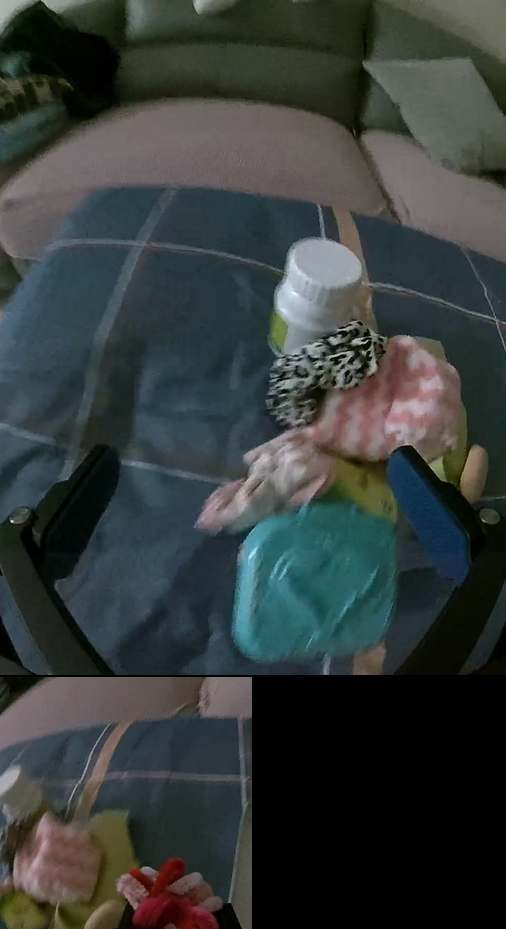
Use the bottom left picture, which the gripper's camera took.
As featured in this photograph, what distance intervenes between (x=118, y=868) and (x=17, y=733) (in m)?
0.57

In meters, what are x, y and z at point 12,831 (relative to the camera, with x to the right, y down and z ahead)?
(-0.126, 0.026, 0.261)

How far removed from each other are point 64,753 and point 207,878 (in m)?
0.34

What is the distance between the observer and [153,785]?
32.6 centimetres

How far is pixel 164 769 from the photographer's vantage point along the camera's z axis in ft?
1.11

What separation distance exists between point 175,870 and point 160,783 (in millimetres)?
218

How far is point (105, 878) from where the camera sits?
24.1 centimetres

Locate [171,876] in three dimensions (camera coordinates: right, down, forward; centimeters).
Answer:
(2.1, 3.4, 11.4)

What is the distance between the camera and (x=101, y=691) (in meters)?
0.61

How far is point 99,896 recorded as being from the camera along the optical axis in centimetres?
23.2

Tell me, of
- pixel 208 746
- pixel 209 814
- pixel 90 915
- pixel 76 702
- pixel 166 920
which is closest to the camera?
pixel 166 920

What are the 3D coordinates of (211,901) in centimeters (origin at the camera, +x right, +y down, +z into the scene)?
(3.8, 4.4, 10.4)

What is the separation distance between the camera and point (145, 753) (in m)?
0.37

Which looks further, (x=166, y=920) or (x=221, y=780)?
(x=221, y=780)

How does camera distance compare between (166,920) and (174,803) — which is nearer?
(166,920)

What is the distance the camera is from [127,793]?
1.091 feet

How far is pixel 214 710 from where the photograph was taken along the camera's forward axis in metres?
0.46

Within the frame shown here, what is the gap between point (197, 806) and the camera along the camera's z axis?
284 mm

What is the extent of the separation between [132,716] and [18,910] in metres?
0.40

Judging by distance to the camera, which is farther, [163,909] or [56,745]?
[56,745]

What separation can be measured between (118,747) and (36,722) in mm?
347

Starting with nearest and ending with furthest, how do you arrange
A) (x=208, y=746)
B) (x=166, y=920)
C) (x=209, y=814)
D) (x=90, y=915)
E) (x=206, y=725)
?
(x=166, y=920), (x=90, y=915), (x=209, y=814), (x=208, y=746), (x=206, y=725)
